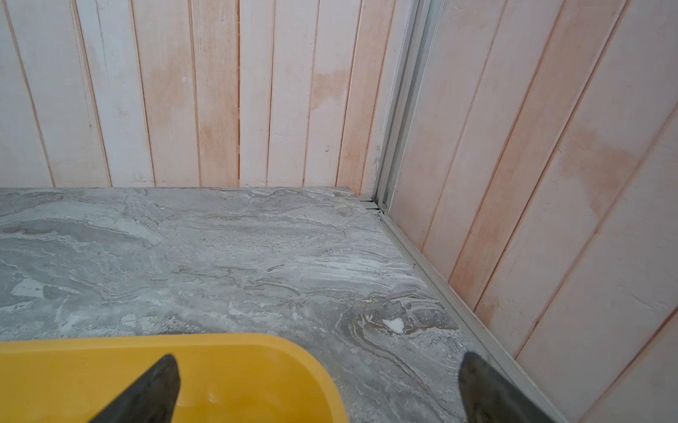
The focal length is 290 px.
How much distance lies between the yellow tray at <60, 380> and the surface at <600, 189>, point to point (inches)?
16.4

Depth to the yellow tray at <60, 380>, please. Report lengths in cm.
16.0

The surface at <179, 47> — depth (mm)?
401

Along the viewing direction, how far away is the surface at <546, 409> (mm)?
279

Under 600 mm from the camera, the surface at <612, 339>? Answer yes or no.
Yes

